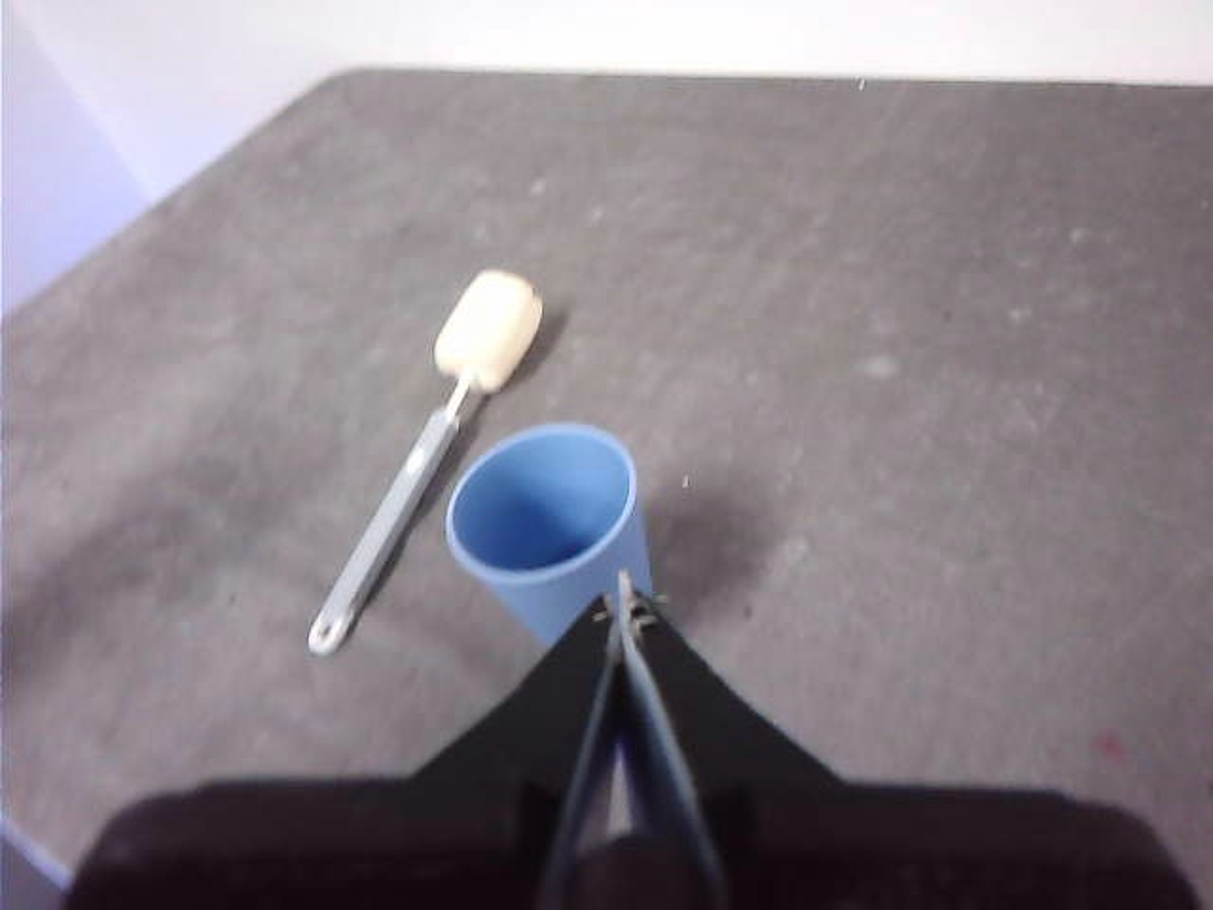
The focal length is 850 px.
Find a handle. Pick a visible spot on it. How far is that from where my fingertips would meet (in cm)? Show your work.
Where the fingertips would meet: pixel (620, 617), depth ≈ 13.4 cm
Handle: pixel (398, 507), depth ≈ 51.1 cm
Ahead = object depth - fingertip depth = 51.1 - 13.4 = 37.7 cm
Right of the fingertips ≈ -13.3 cm
Down from the fingertips ≈ 0.7 cm
Straight-line distance = √(ahead² + right² + down²) = √(37.7² + (-13.3)² + 0.7²) = 40.0 cm
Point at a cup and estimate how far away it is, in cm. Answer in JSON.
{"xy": [544, 522], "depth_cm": 41.1}
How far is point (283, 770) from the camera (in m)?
0.420
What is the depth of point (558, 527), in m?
0.417
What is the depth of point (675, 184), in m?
0.687
